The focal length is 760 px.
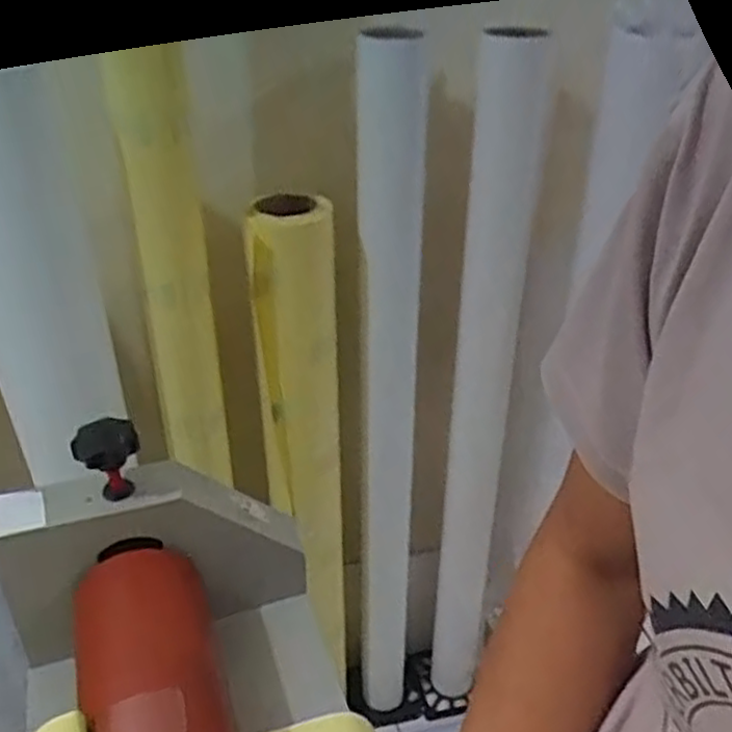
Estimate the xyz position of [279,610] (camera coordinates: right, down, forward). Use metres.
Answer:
(-0.100, 0.283, 0.882)

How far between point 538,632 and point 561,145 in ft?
2.61

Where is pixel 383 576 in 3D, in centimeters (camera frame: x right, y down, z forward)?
(3.3, 40.1, 145.6)

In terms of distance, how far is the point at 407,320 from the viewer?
3.912 ft

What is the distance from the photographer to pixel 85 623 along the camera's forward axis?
0.66 meters

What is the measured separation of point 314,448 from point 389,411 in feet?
0.43

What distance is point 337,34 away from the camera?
92.4 cm

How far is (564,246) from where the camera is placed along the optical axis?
1.18 m

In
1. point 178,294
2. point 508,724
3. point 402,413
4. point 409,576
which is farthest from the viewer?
point 409,576

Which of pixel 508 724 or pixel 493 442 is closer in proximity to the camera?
pixel 508 724

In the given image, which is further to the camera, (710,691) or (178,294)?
(178,294)

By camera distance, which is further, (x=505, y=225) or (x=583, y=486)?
(x=505, y=225)

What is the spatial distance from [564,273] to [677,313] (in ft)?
3.16

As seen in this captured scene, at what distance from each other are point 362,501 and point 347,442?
135mm

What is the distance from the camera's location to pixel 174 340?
1113 mm

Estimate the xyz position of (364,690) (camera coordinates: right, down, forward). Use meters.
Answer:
(-0.003, 0.664, 1.562)

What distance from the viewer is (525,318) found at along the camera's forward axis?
47.81 inches

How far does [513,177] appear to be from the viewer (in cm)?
103.1

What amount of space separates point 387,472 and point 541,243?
454 mm

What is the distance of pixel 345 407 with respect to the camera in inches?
46.63

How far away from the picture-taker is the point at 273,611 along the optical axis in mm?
880

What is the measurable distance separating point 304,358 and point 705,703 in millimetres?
810

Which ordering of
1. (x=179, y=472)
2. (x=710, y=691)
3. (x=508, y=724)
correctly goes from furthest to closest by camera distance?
(x=179, y=472) > (x=508, y=724) > (x=710, y=691)
